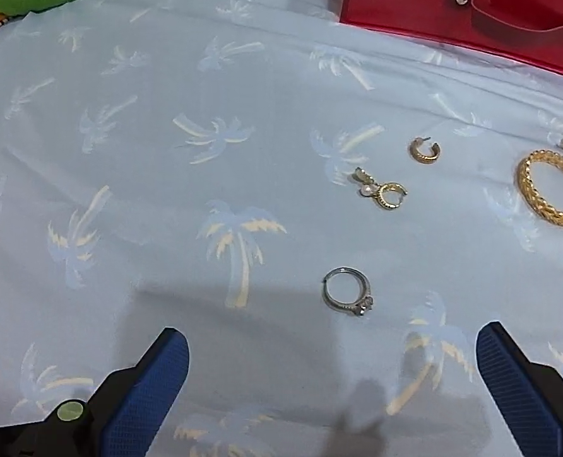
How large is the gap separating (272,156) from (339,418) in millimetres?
140

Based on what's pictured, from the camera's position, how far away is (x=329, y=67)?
0.262m

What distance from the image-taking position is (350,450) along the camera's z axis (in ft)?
0.433

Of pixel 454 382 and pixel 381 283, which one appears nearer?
pixel 454 382

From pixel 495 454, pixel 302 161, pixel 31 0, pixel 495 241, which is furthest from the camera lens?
pixel 31 0

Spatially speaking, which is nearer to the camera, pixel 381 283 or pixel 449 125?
pixel 381 283

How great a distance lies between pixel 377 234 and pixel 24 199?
0.675 feet

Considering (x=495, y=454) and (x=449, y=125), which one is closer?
(x=495, y=454)

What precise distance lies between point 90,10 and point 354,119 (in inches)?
12.80

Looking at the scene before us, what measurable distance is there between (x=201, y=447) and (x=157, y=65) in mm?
255

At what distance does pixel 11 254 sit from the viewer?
17.9 cm

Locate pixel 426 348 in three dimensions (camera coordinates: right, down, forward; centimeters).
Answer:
(6.1, 5.2, 15.4)

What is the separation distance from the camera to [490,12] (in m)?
0.255

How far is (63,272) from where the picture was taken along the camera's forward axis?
0.174 meters

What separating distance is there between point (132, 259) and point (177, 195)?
1.66 inches

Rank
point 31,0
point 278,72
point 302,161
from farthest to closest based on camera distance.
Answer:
point 31,0 > point 278,72 > point 302,161

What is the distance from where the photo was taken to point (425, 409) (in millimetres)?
139

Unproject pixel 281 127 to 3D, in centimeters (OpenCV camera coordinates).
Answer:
(-0.1, -6.1, 22.8)

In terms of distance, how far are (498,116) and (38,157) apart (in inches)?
12.56

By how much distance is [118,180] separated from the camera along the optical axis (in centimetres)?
20.6

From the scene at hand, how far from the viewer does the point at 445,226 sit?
18.8 centimetres

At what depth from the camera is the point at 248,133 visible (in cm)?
22.4

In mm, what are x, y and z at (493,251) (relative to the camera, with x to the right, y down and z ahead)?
(109, 13, 179)
